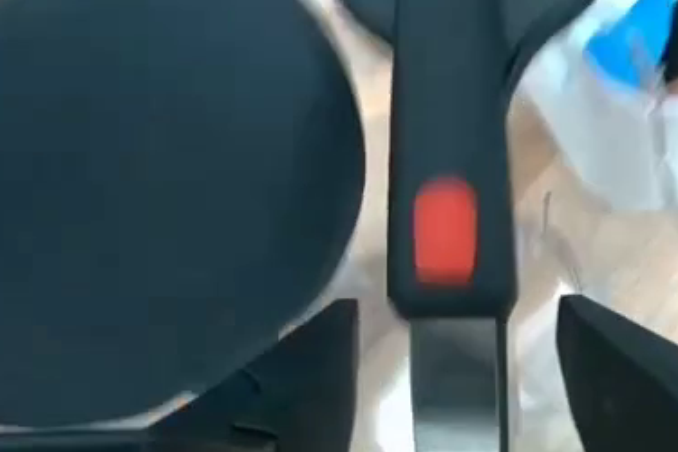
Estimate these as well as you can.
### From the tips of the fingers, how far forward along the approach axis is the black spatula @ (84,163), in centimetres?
2.1cm in the pointing direction.

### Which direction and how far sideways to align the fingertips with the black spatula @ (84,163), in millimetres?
It's 78mm left.

